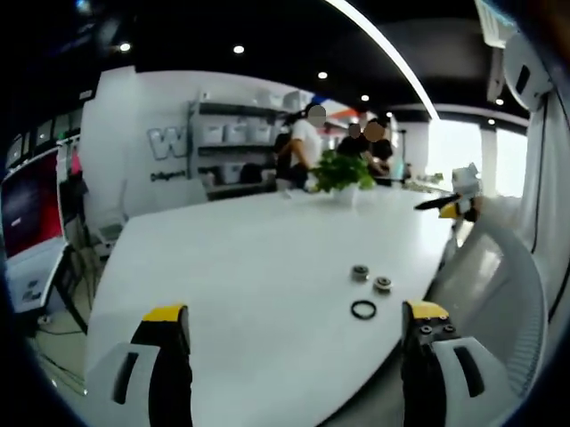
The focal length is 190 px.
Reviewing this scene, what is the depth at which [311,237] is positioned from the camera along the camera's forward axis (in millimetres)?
610

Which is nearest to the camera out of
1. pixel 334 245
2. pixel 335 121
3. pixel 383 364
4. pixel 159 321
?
pixel 159 321

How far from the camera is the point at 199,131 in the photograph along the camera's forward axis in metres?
1.83

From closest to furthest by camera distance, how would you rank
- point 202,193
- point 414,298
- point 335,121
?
point 414,298, point 202,193, point 335,121

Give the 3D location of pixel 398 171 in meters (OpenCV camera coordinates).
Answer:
(1.324, -0.578, 2.025)

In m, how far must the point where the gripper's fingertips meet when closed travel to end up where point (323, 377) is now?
0.15

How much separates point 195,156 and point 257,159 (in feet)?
3.69

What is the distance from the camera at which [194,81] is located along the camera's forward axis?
75.48 inches

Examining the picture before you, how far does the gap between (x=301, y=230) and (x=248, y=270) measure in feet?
0.95

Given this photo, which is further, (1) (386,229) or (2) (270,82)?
(2) (270,82)

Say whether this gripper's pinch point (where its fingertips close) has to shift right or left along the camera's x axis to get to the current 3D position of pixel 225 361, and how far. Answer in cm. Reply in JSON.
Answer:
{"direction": "left", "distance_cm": 9.1}

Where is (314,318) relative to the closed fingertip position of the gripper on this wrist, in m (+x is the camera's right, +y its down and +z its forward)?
(0.034, 0.105, 0.160)

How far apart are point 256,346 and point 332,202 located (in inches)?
38.25

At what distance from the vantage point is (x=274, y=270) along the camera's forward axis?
41.6cm

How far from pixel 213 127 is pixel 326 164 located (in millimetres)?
1622

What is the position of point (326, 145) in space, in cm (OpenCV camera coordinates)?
(68.4, -142.0, 347.5)

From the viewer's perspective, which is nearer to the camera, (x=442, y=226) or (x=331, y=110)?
(x=442, y=226)

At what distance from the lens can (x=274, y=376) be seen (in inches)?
6.74

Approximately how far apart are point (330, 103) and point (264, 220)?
3.87m

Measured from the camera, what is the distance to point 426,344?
0.173 ft

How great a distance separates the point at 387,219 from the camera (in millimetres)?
789

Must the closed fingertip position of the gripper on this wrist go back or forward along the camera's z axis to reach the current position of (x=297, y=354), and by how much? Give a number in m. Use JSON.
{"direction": "forward", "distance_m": 0.091}

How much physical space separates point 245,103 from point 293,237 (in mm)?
2135

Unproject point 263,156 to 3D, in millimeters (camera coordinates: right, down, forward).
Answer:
(-447, -978, 2860)

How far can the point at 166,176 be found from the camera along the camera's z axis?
82.56 inches

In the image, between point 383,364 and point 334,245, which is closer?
point 383,364

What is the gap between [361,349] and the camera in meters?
0.21
